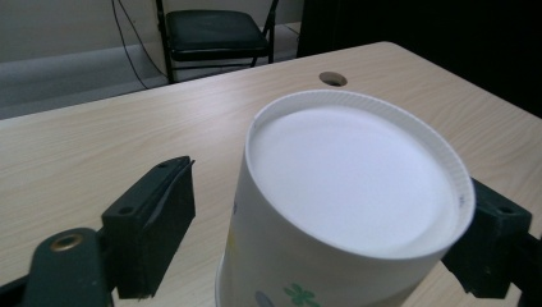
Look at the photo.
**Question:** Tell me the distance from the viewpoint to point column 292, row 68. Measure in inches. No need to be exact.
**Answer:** roughly 19 in

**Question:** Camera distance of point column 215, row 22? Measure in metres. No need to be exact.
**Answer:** roughly 1.16 m

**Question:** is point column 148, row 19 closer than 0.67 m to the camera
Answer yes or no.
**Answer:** no

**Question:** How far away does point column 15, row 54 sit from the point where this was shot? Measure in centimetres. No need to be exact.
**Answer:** roughly 106 cm

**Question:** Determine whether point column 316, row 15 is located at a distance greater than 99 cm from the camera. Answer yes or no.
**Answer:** yes

